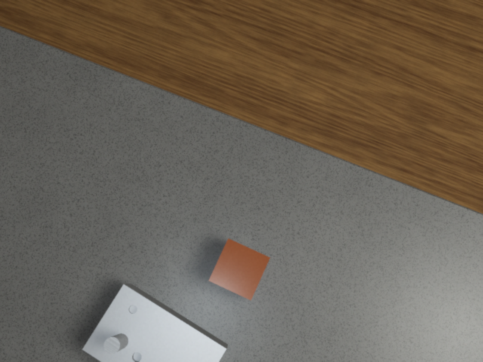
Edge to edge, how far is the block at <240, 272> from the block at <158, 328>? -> 4.6 cm
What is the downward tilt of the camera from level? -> 80 degrees
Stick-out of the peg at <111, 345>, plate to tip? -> 4.0 cm
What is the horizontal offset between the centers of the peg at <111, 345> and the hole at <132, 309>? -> 3.2 cm
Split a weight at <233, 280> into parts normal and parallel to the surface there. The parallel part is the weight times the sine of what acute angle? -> 0 degrees
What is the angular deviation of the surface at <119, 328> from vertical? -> 90 degrees
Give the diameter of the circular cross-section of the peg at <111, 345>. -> 1.5 cm
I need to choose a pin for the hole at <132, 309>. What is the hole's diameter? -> 0.8 cm
